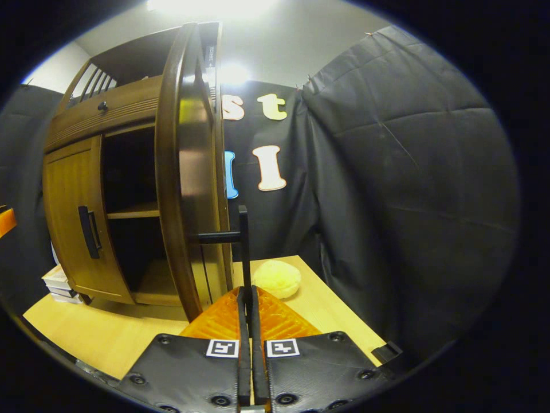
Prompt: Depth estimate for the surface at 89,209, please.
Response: Roughly 10.0 in.

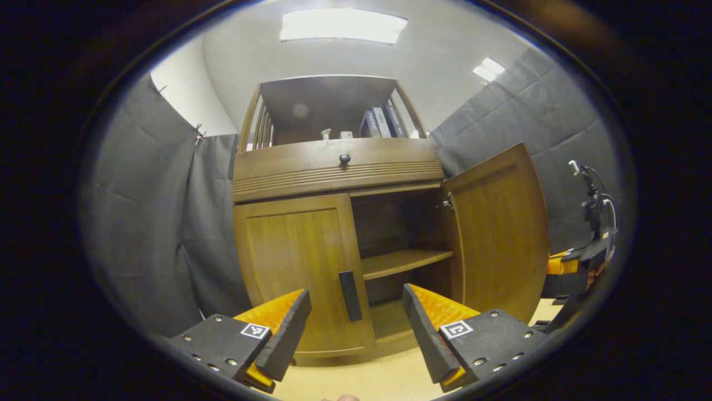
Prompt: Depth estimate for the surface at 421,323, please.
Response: Roughly 2.9 in.

